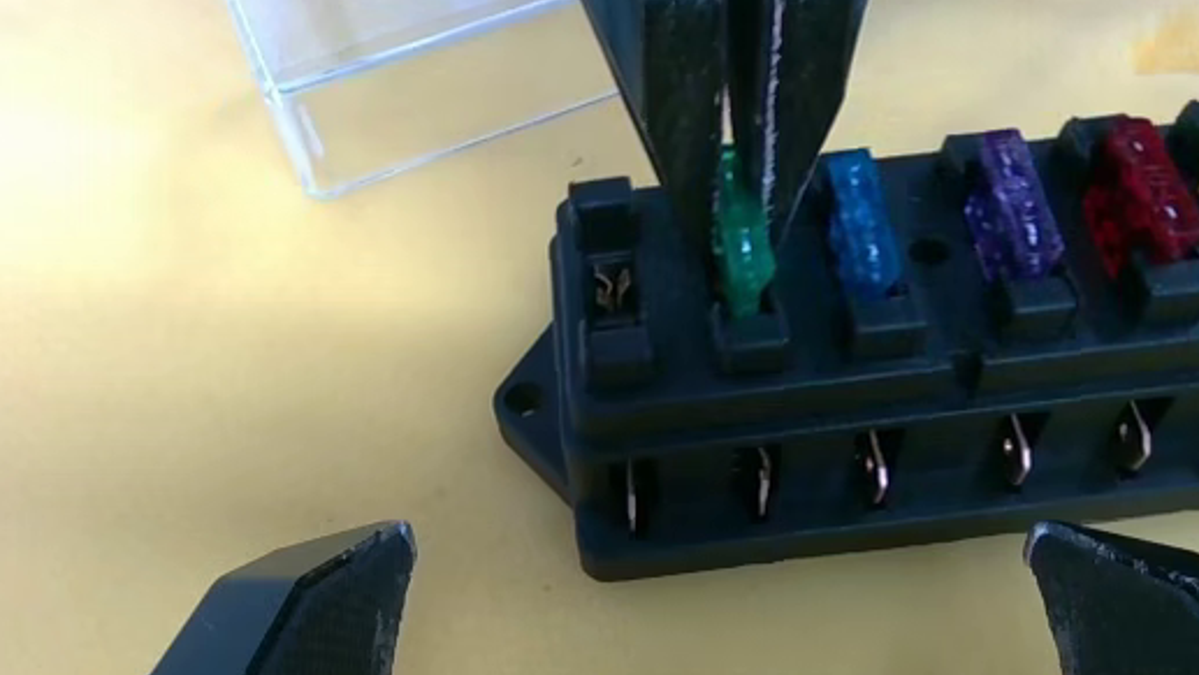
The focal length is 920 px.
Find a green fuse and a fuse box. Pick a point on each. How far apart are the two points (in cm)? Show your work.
Green fuse: at (740, 228), depth ≈ 9.7 cm
Fuse box: at (998, 332), depth ≈ 11.2 cm
Gap across the image ≈ 3.5 cm
Depth gap = 11.2 - 9.7 = 1.5 cm
Straight-line distance = √(gap across the image² + depth gap²) = √(3.5² + 1.5²) = 3.8 cm
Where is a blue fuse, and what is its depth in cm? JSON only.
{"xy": [859, 233], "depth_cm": 11.2}
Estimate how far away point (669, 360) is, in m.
0.111
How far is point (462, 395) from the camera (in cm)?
14.9
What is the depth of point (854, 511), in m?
0.122
